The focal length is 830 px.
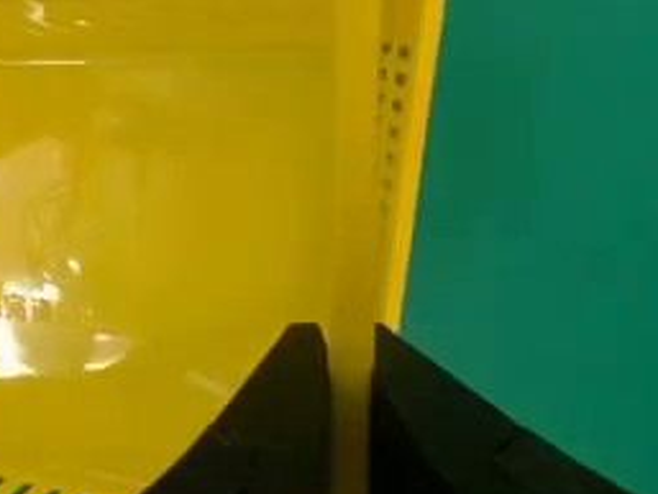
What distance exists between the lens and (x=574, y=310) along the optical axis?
0.887 feet

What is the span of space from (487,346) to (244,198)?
4.92 inches

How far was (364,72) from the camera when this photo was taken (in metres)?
0.088

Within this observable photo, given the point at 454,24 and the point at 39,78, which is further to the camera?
the point at 454,24

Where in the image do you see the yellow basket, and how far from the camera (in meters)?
[416, 57], 0.188 meters

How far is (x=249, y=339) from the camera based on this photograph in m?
0.185

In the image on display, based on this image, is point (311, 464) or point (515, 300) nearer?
point (311, 464)

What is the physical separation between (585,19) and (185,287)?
0.477ft

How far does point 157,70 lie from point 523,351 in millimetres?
157

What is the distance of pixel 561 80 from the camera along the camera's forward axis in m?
0.253

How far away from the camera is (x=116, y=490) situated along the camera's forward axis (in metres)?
0.186

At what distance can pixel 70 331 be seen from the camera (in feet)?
0.627

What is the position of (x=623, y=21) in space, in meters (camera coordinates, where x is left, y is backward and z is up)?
(-0.085, -0.248, 0.066)

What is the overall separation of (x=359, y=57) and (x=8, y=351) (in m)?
0.140

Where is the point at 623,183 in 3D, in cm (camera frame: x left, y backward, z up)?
(-8.8, -26.0, 2.0)

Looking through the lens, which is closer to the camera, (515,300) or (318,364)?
(318,364)

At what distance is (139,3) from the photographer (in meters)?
0.126

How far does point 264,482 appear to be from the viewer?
0.064 m
